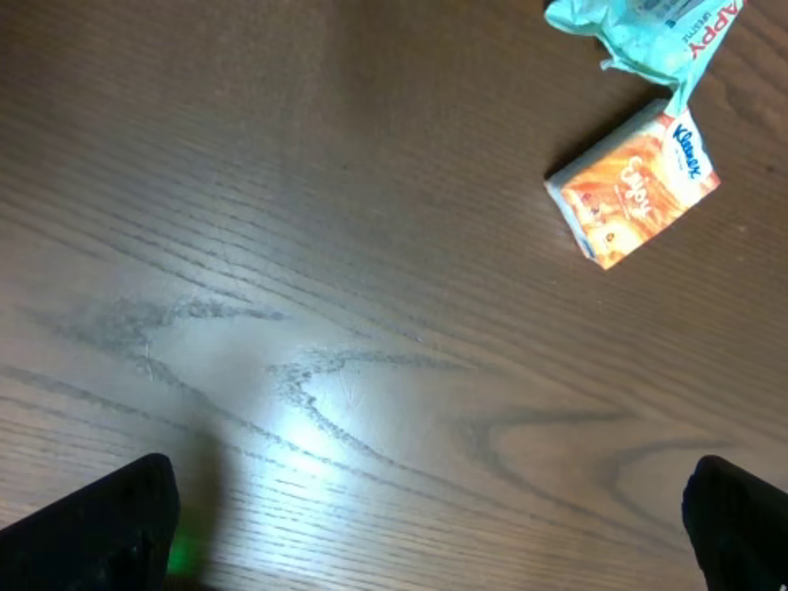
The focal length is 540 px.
With 12 o'clock as straight ahead, which is closer to the direction of the mint-green packet at (660, 35) for a viewer in front of the camera looking back at it: 9 o'clock or 3 o'clock? Format: JSON -> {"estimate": "9 o'clock"}
Scanning this photo from top to bottom, which do you reach first, the orange-and-white packet at (642, 174) or the mint-green packet at (660, 35)? Format: JSON -> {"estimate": "the mint-green packet"}
